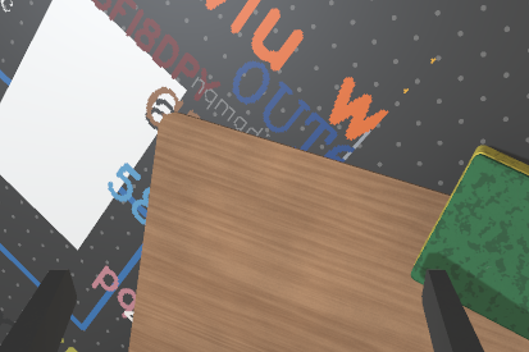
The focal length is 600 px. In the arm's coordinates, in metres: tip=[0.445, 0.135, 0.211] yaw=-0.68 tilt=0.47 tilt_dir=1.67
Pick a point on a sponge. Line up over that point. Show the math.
Sponge: at (528, 256)
Going straight down, the gripper lands at: (365, 172)
Gap right in the image ≈ 0.070 m
Gap up in the image ≈ -0.022 m
Image right, in the arm's axes = (cos(yaw), sin(yaw)) = (cos(-0.68), sin(-0.68)) = (0.778, -0.629)
Image up, in the arm's axes = (-sin(yaw), cos(yaw)) = (0.629, 0.778)
Move = gap right · image right + gap up · image up = 0.070 · (0.778, -0.629) + (-0.022) · (0.629, 0.778) = (0.041, -0.061) m
Target = tip + move = (0.445, 0.135) + (0.041, -0.061) = (0.486, 0.074) m
Length of the move = √(0.041² + (-0.061)²) = 0.073 m
Lined up before moving (within 0.02 m)? 0.073 ≥ 0.02, so no
